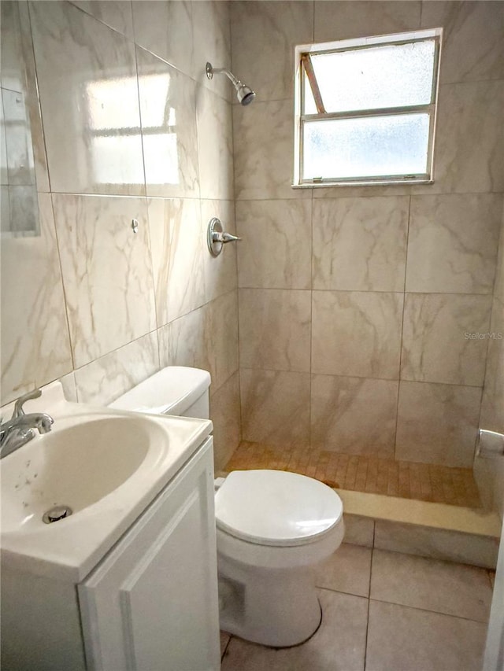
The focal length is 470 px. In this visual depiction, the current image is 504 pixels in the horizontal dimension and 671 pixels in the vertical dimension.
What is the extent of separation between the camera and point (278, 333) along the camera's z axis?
8.23 ft

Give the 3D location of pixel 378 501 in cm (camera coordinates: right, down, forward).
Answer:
(56, 73, 204)

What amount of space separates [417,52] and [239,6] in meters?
0.85

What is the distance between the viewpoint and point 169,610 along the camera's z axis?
966mm

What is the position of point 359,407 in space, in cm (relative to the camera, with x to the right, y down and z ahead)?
(57, 39, 248)

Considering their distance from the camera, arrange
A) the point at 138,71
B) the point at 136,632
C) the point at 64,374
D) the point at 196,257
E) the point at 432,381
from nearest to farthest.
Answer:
1. the point at 136,632
2. the point at 64,374
3. the point at 138,71
4. the point at 196,257
5. the point at 432,381

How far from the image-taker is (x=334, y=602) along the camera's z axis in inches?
67.3

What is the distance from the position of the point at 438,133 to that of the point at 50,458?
201 cm

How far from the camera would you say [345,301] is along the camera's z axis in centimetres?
237

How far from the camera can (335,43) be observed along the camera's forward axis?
2137mm

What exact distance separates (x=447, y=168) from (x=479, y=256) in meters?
0.42

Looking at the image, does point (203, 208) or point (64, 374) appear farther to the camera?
point (203, 208)

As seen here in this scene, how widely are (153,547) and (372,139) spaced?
6.84 ft

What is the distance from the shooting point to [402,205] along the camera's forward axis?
217 centimetres

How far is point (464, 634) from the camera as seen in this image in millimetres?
1581

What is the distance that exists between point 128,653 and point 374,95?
2.35 m

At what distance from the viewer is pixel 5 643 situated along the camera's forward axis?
2.63 feet

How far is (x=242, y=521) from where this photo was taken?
4.76 feet

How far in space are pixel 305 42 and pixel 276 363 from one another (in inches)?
61.5

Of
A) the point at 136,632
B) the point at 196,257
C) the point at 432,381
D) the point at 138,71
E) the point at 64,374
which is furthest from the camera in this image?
the point at 432,381

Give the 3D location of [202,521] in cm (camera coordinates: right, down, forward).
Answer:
(-12, 44, 111)

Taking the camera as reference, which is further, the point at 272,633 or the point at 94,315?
the point at 272,633

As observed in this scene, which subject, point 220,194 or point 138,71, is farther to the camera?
point 220,194
